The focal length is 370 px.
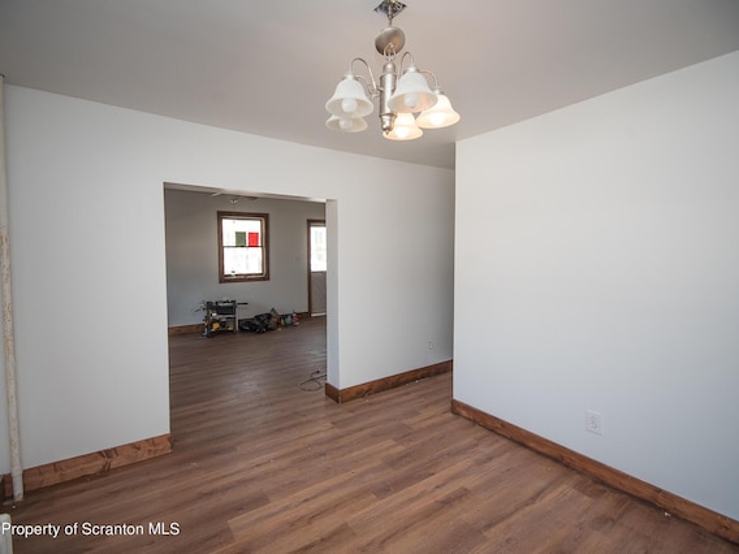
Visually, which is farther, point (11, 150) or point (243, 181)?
point (243, 181)

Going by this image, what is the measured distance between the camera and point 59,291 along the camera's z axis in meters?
2.29

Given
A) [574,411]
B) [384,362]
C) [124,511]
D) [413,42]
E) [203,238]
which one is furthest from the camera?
[203,238]

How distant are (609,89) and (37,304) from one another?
12.2 feet

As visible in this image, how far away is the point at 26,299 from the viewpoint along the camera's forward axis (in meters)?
2.20

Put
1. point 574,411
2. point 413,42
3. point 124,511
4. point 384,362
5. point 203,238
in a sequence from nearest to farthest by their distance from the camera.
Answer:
point 413,42 < point 124,511 < point 574,411 < point 384,362 < point 203,238

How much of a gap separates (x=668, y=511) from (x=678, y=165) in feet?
6.33

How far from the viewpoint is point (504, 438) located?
2.94 metres

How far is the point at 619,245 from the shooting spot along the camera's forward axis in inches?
89.9

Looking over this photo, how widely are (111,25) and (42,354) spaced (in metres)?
1.93

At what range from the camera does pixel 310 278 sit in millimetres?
8122

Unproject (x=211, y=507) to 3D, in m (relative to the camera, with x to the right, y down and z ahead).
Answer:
(-0.91, 1.33, 2.11)

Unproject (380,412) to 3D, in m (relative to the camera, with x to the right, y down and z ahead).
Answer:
(0.10, 1.25, 3.39)

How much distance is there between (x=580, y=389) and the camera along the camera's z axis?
2511 mm

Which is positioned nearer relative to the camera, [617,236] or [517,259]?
[617,236]

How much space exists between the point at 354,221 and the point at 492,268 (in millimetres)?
1374

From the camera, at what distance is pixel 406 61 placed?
1868 millimetres

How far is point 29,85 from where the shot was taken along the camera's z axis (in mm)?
2124

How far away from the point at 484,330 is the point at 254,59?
101 inches

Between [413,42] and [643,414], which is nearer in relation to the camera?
[413,42]

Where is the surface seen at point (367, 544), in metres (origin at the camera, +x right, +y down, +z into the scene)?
(-0.01, 1.35, 1.86)

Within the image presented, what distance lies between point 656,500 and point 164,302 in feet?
11.0

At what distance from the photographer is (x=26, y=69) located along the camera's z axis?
1.95 meters
